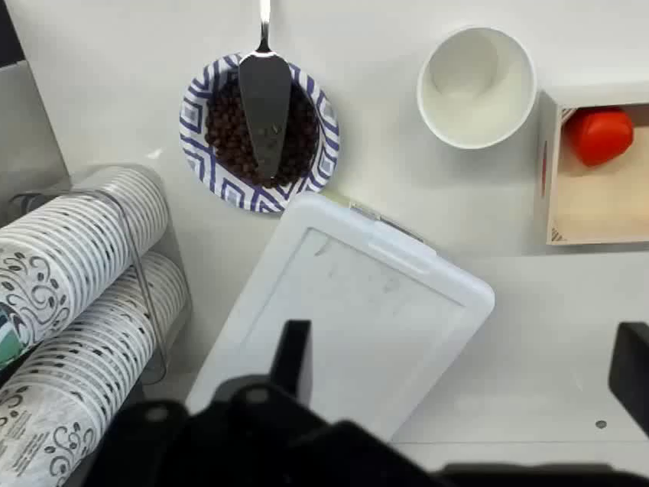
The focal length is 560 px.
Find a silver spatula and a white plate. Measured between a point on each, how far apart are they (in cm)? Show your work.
Silver spatula: pixel (267, 99), depth ≈ 50.3 cm
White plate: pixel (193, 115), depth ≈ 51.8 cm
Offset in the image plane ≈ 7.1 cm
Depth offset = 51.8 - 50.3 = 1.5 cm
Distance = √(offset in the image plane² + depth offset²) = √(7.1² + 1.5²) = 7.3 cm
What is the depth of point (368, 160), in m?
0.562
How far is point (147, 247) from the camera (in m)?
0.567
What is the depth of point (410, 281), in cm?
47.7
